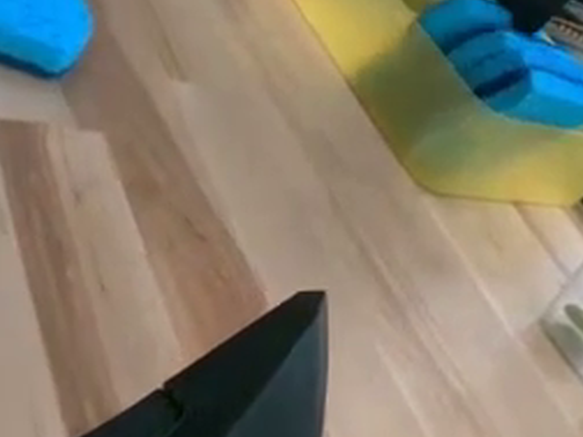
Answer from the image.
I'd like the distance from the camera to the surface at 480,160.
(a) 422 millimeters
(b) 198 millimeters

(a)

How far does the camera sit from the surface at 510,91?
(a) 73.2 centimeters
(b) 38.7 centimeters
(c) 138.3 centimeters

(b)

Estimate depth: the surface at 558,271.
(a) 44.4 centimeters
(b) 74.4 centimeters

(a)

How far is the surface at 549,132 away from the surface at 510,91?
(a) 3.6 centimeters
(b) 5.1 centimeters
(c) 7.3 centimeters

(b)

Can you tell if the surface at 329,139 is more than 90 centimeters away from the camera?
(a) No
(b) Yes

(a)

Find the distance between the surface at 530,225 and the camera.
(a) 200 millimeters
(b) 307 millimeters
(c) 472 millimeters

(c)

